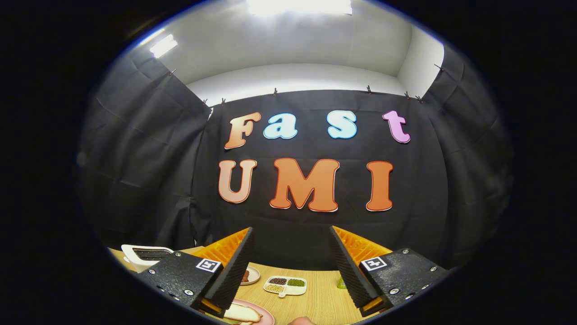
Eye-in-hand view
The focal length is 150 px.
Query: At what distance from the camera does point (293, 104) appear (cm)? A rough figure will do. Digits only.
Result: 105
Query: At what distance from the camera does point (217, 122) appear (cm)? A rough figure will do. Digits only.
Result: 125
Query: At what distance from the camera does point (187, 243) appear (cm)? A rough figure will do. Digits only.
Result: 82
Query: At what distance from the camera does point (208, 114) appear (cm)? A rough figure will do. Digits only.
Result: 137
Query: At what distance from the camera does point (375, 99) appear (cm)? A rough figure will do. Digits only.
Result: 87
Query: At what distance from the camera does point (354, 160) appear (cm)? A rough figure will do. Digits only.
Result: 77
